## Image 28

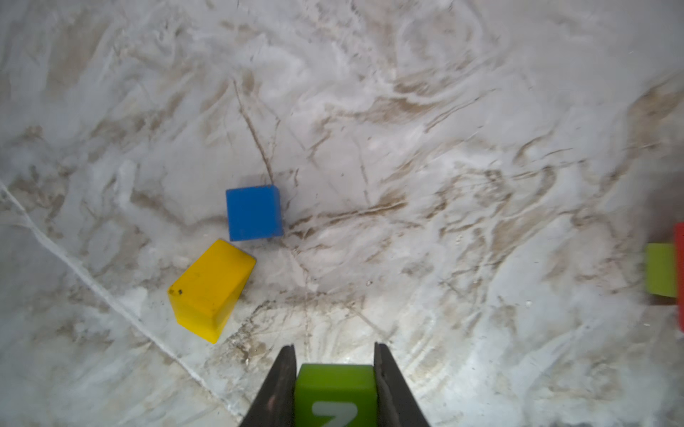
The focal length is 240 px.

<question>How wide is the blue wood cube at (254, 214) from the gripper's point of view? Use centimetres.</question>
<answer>3.2</answer>
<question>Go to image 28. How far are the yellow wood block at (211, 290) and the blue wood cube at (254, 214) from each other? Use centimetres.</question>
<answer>4.7</answer>
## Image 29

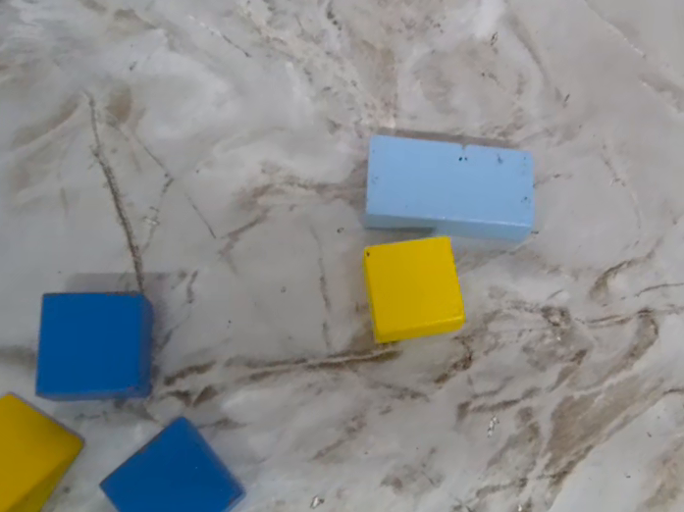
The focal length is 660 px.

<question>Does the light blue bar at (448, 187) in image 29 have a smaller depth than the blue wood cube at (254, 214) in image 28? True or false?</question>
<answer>False</answer>
